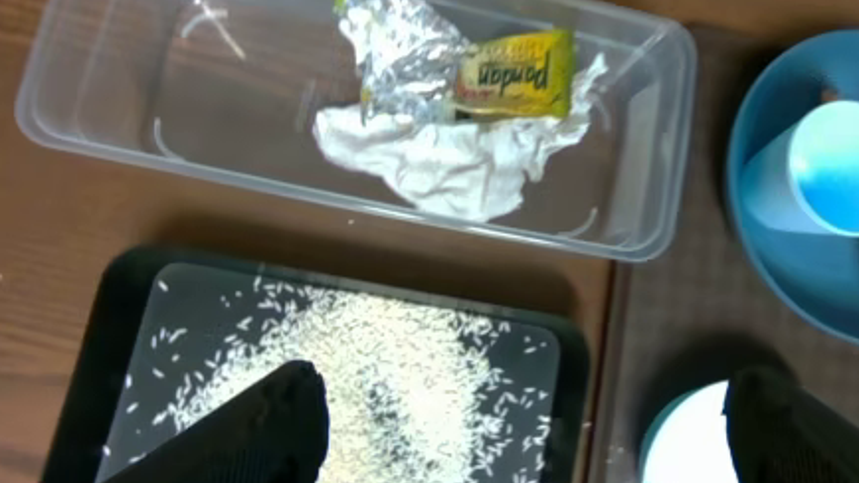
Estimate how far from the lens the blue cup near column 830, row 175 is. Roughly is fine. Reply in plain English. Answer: It's about 40cm away.
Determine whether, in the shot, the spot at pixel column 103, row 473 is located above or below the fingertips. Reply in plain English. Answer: The spot at pixel column 103, row 473 appears below the fingertips in the shot.
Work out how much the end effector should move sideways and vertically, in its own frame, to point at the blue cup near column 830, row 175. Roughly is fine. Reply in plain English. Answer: Shift 19cm to the right and 10cm down.
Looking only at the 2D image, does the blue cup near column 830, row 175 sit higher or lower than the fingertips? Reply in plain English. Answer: The blue cup near column 830, row 175 is higher in the 2D image.
